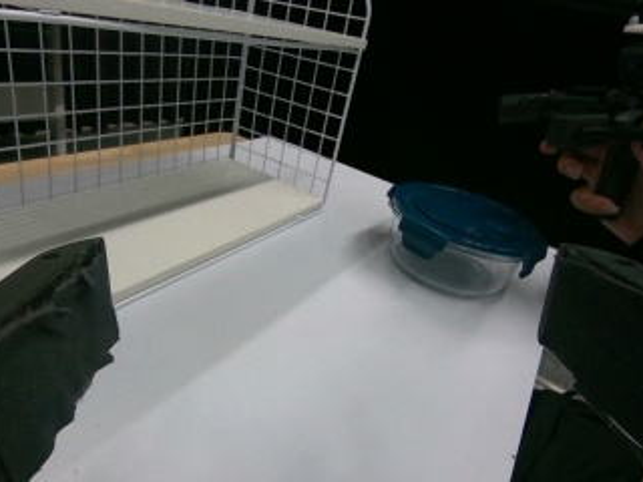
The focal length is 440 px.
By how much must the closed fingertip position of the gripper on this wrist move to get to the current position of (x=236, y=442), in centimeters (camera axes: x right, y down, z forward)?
(-4.8, 10.4, 12.3)

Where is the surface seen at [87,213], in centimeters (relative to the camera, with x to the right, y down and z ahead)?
(-21.7, -2.5, 38.6)

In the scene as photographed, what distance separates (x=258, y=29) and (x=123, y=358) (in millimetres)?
244

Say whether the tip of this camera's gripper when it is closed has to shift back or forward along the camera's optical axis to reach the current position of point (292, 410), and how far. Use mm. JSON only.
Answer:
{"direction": "forward", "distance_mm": 152}

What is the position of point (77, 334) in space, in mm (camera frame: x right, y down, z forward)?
(-40, 15, 67)

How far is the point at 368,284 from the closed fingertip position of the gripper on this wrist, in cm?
31.3

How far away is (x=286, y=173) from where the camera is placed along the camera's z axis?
0.632m

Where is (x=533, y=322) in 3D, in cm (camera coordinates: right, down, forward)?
(19.9, 7.7, 42.9)

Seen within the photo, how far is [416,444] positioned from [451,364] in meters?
0.091

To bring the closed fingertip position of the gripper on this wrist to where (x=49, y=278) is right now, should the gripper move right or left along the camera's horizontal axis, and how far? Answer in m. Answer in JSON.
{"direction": "left", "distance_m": 0.041}

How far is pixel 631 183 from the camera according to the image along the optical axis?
40.4cm

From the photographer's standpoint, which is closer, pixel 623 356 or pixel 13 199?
pixel 623 356

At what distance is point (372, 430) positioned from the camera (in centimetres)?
26.9

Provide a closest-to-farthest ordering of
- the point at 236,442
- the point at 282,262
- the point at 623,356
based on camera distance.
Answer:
the point at 623,356, the point at 236,442, the point at 282,262

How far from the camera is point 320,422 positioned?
264 mm

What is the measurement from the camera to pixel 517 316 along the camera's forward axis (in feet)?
1.418

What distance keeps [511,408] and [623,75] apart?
30.7 centimetres

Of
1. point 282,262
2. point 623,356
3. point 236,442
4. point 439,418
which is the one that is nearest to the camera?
point 623,356

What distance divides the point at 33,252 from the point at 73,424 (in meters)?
0.159

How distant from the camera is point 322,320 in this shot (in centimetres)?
35.4

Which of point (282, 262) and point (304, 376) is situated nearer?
point (304, 376)

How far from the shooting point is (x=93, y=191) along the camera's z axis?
1.395 ft

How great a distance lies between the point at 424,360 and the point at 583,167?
24.1 cm

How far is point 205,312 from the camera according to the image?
327 millimetres

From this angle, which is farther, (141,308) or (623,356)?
(141,308)

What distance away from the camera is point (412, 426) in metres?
0.280

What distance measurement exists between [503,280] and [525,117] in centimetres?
17.1
